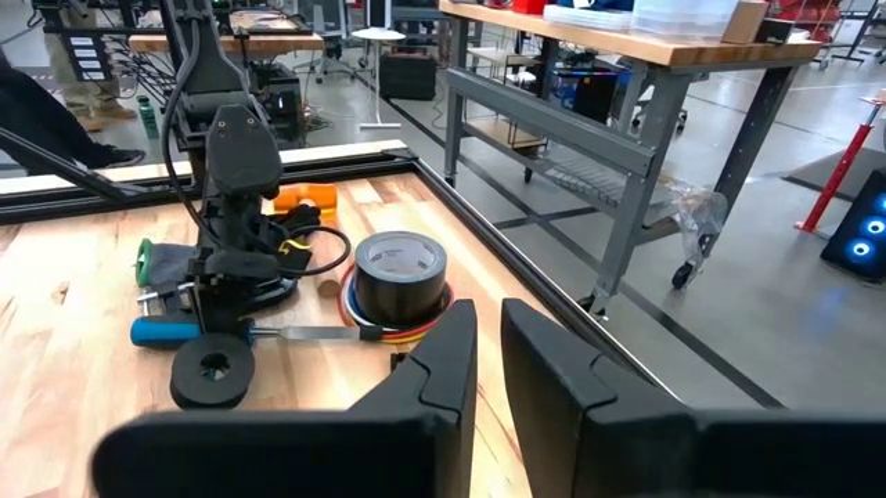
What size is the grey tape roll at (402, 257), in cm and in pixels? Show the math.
Actual span: about 11.9 cm
Opposite edges: (400, 231), (400, 327)
Span in pixels = 327 - 231 = 96 px
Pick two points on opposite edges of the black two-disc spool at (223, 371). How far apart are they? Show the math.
Actual span: about 7.3 cm
Opposite edges: (172, 371), (254, 371)
Span in pixels = 254 - 172 = 82 px
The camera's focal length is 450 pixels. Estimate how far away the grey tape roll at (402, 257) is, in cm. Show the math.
Distance = focal length * actual span / span in pixels = 450 * 11.9 / 96 = 55.8 cm
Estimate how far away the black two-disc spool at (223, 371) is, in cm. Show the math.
Distance = focal length * actual span / span in pixels = 450 * 7.3 / 82 = 40.1 cm
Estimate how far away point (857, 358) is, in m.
1.661
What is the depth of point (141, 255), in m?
0.573
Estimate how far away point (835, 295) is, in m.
1.993
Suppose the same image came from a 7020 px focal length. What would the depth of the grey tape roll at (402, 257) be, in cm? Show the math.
Distance = focal length * actual span / span in pixels = 7020 * 11.9 / 96 = 870.2 cm
